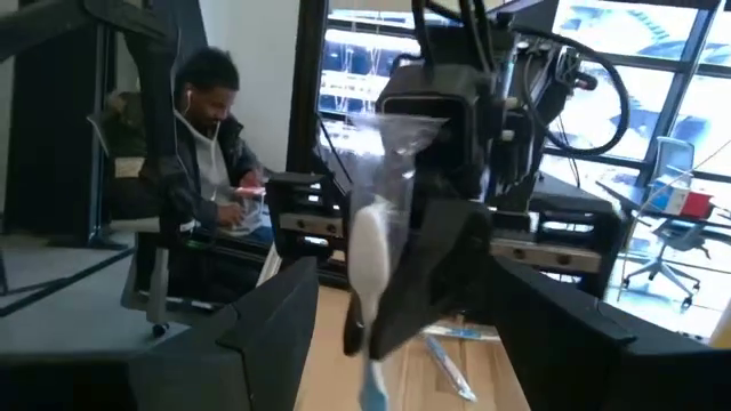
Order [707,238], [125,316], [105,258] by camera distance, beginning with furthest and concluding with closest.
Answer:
1. [707,238]
2. [105,258]
3. [125,316]

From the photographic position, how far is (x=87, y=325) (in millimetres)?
1575

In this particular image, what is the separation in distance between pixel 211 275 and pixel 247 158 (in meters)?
0.456

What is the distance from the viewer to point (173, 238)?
0.690 m

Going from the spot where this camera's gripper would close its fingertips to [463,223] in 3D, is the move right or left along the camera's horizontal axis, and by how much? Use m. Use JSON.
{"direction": "right", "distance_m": 0.029}

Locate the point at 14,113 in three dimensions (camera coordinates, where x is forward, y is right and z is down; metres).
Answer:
(2.059, -2.021, -0.517)

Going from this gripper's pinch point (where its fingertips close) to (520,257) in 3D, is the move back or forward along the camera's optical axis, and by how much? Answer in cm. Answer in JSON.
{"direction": "forward", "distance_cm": 7.3}

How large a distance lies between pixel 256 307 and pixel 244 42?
120.67 inches

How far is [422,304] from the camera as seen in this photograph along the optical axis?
0.153m

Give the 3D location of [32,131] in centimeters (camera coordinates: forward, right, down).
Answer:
(208.7, -194.7, -42.0)

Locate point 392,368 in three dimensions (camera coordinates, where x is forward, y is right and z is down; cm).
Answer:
(48.0, 2.6, 21.3)

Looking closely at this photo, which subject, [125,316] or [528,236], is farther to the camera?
[125,316]

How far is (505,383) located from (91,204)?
2.554 metres

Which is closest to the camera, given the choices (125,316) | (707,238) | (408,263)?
(408,263)

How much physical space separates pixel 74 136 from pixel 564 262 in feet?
8.760

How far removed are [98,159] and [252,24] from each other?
4.572 feet

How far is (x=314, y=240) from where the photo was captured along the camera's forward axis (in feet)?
0.740

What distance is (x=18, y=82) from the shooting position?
79.28 inches

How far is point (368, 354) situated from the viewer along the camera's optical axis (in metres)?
0.134

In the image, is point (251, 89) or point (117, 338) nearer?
point (117, 338)

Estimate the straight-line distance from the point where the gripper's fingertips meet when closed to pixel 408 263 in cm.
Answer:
4.0

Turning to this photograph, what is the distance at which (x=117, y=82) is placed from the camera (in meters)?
2.160

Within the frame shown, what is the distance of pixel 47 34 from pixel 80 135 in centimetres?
211.1

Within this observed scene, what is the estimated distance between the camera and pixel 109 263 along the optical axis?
6.754ft

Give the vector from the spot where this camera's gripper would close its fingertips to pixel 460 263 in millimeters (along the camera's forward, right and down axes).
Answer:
(58, 29, 8)

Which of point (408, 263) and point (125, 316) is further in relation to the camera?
point (125, 316)

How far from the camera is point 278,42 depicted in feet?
8.960
